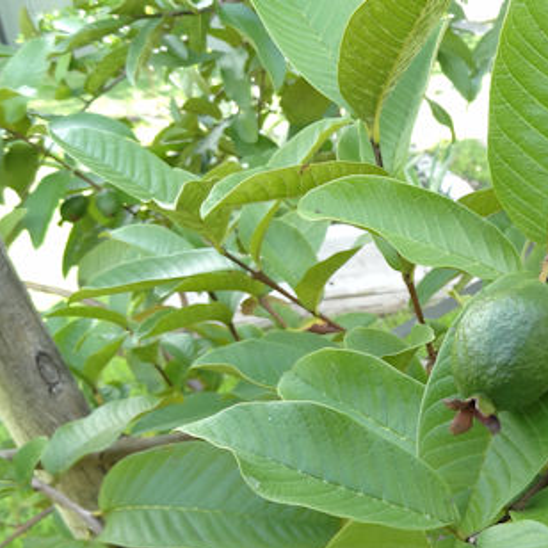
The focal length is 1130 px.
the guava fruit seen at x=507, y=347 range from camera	16.1 inches.
